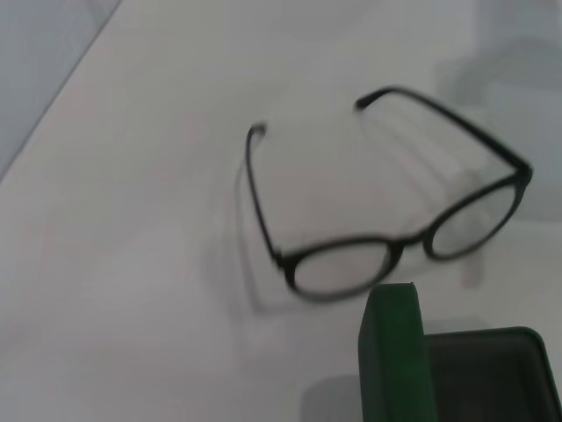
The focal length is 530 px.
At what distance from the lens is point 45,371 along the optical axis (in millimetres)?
300

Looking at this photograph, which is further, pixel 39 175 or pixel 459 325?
pixel 39 175

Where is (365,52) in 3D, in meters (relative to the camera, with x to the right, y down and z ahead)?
(0.070, -0.125, 0.418)

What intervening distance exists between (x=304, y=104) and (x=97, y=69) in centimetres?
17.7

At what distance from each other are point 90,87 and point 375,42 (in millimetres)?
228

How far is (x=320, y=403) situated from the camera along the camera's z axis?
27.1 cm

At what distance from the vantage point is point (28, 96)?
0.391 meters

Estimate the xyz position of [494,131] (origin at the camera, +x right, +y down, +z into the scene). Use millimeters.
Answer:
(145, -54, 357)

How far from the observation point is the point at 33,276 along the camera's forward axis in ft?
1.106

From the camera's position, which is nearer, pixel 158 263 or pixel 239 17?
pixel 158 263

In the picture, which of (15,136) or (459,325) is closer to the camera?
(459,325)

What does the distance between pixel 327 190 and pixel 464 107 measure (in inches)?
4.57

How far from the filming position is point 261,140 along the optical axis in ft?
1.239

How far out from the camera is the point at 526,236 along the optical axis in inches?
12.13

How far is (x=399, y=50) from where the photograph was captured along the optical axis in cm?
41.5

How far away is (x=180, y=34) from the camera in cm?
45.9

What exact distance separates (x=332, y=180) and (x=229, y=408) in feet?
0.507
